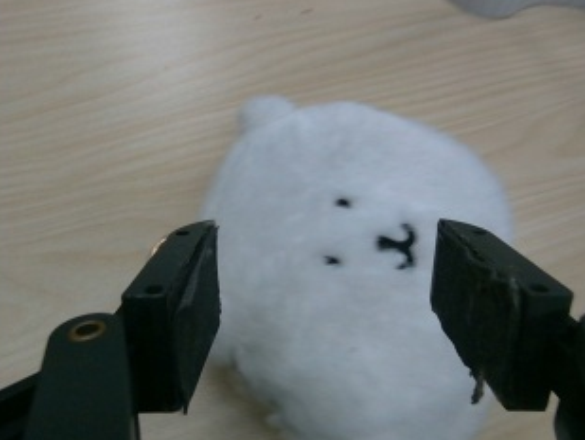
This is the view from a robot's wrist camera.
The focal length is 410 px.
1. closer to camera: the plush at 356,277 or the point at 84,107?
The plush at 356,277
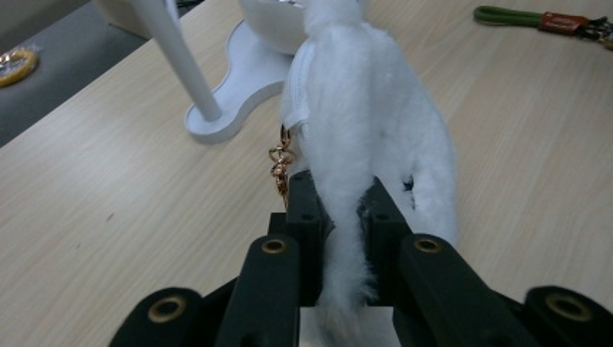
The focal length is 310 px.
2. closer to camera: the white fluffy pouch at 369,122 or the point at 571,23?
The white fluffy pouch at 369,122
